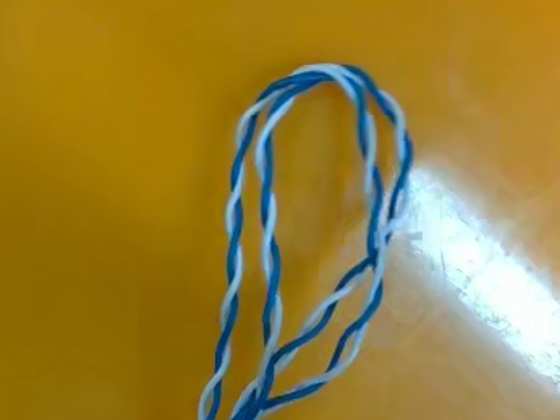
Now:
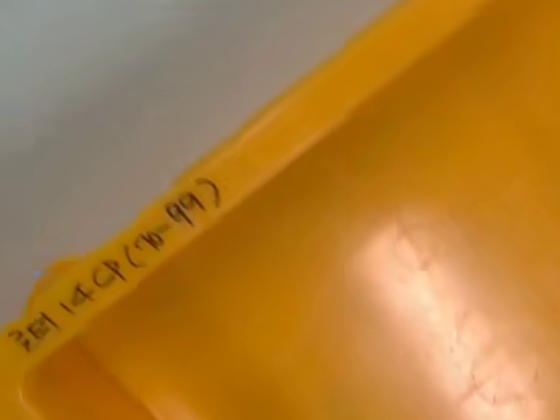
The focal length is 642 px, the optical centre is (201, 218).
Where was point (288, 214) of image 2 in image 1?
out of view
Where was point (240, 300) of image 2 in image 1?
out of view
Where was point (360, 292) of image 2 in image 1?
out of view
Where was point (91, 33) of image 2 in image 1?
out of view
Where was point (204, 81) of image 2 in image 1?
out of view
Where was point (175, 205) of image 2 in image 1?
out of view
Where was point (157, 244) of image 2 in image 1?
out of view
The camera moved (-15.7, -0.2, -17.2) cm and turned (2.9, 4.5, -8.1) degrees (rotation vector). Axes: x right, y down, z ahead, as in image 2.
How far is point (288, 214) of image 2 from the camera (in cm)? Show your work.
In image 1: out of view, so can't triangulate
Depth ≈ 26.5 cm
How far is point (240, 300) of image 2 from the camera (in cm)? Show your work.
In image 1: out of view, so can't triangulate
Depth ≈ 27.0 cm
